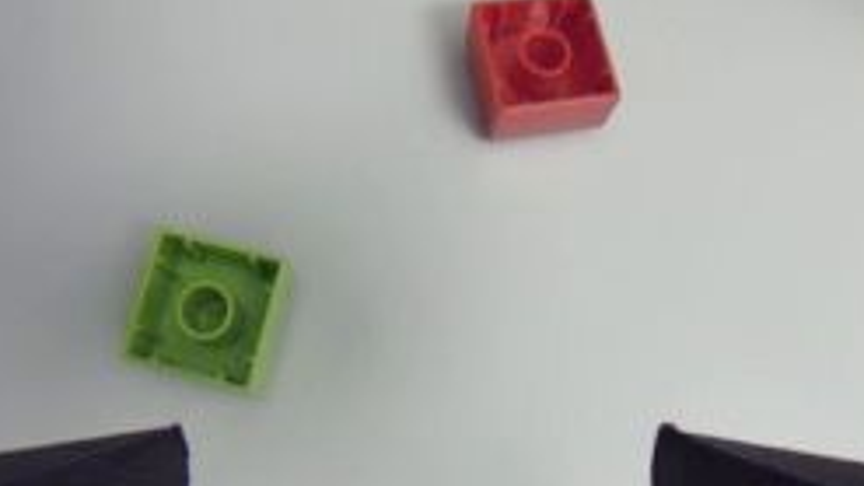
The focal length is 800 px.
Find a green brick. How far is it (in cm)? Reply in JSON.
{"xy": [218, 284], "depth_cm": 18.4}
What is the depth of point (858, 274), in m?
0.20
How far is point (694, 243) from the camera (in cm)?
20.4
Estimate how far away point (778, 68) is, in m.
0.22
